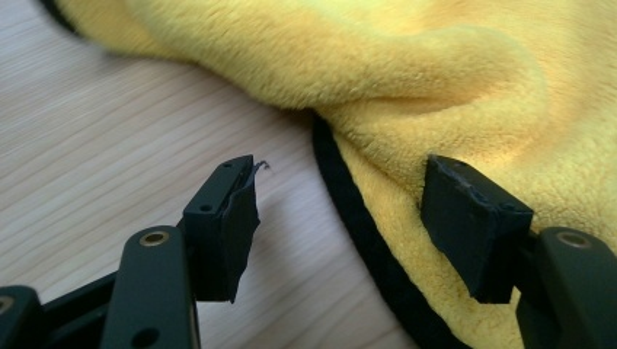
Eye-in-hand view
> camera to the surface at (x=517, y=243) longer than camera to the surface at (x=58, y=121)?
No
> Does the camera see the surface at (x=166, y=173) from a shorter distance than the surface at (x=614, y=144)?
No
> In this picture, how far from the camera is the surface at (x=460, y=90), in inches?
4.2 in
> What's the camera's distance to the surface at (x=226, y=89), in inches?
5.7 in
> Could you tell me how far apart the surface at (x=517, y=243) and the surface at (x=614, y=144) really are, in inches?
2.5 in
